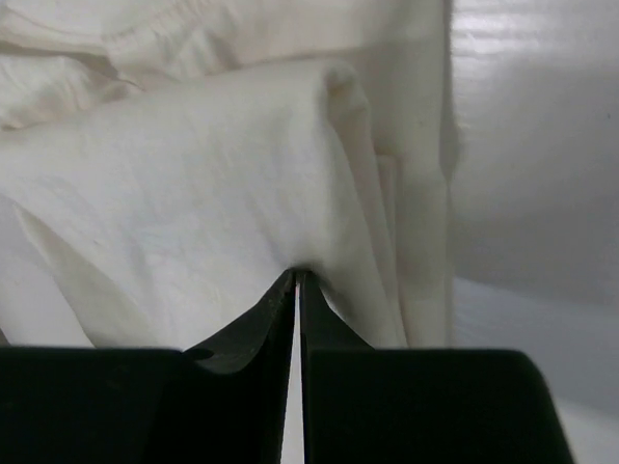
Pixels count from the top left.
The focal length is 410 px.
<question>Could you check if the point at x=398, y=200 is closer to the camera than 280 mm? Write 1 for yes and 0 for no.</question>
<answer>1</answer>
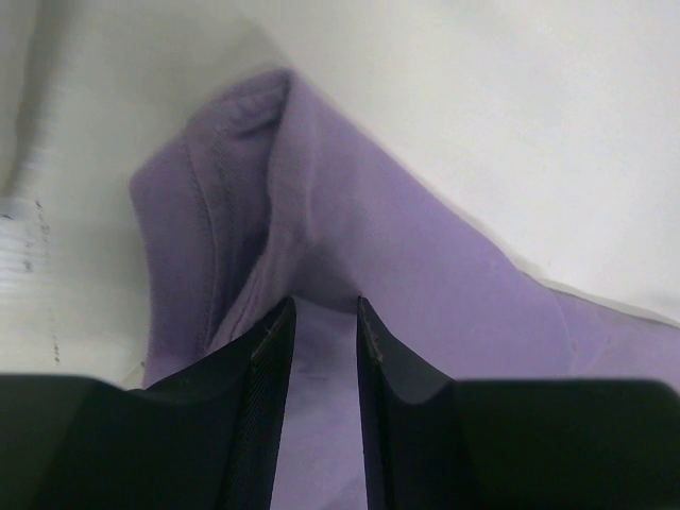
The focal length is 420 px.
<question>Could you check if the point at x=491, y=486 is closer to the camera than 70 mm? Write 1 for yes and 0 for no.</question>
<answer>1</answer>
